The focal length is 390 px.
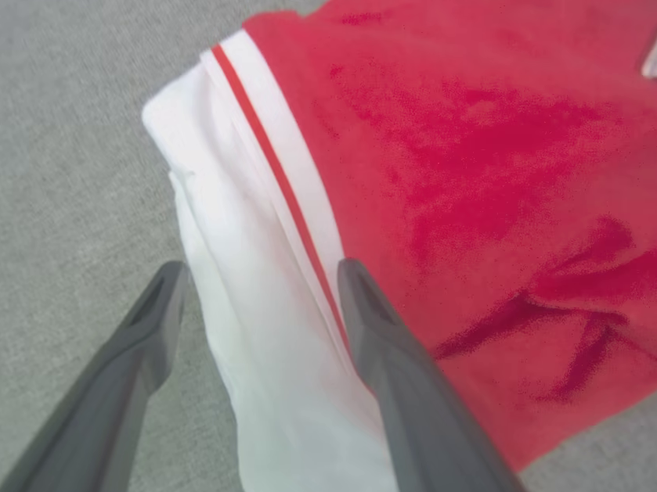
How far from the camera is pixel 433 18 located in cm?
14.9

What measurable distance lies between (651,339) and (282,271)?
0.114 m

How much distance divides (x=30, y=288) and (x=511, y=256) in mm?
179

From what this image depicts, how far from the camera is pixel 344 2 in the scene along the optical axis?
0.153 meters

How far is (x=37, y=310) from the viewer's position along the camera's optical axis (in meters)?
0.138

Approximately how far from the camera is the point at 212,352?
4.93 inches

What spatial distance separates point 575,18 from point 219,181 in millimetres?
145

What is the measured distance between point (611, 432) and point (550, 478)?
0.026 m

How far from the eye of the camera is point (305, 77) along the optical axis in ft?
0.431

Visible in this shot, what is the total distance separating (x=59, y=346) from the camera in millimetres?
135

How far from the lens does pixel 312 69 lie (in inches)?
5.22

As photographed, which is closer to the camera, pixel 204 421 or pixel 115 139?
pixel 204 421

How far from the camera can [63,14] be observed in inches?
6.91

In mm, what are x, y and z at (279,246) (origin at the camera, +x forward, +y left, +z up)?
(121, 16, 0)

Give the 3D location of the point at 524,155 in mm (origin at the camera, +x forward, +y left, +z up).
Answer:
(133, -64, 30)

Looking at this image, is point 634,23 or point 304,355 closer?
point 304,355

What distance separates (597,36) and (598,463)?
0.150 metres

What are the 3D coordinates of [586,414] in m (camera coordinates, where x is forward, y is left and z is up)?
(0.125, -0.079, -0.052)

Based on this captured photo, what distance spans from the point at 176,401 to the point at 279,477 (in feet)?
0.145

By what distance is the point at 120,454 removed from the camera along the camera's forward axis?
62mm

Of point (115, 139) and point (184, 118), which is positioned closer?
point (184, 118)
